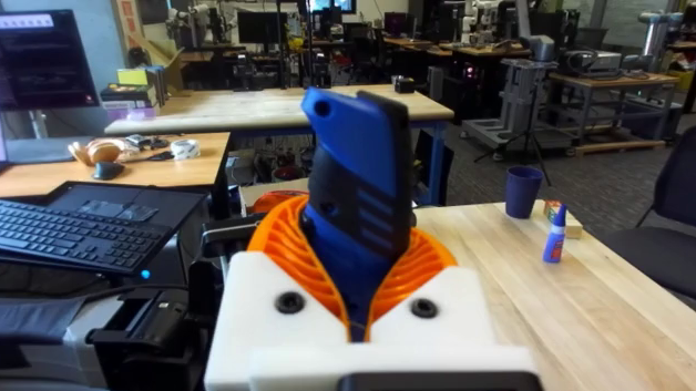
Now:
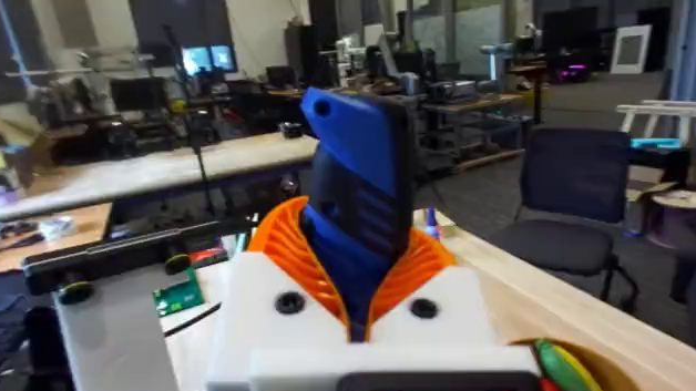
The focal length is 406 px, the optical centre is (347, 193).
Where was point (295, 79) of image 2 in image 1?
[412, 27]
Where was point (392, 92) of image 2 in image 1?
[519, 55]
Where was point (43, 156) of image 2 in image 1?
[176, 78]
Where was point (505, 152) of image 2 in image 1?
[638, 141]
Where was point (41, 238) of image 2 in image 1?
[171, 156]
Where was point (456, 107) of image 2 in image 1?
[589, 82]
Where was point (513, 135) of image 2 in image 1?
[654, 123]
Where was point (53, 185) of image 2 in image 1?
[182, 107]
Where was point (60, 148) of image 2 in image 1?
[188, 71]
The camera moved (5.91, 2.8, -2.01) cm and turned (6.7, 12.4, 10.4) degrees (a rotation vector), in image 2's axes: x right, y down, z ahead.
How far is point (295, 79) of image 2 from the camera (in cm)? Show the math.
Match in image 1: (412, 27)
Lens distortion: small
Without the rotation = (412, 27) rotated by (-6.7, -12.4, -10.4) degrees = (298, 80)
Shift in x = 298 - 295 = 3 px, too small to triangulate
Estimated depth ≈ 606.7 cm
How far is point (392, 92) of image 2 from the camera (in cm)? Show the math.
Match in image 1: (519, 55)
Lens distortion: small
Without the rotation = (519, 55) rotated by (-6.7, -12.4, -10.4) degrees = (399, 94)
Shift in x = 399 - 392 = 7 px, too small to triangulate
Estimated depth ≈ 446.1 cm
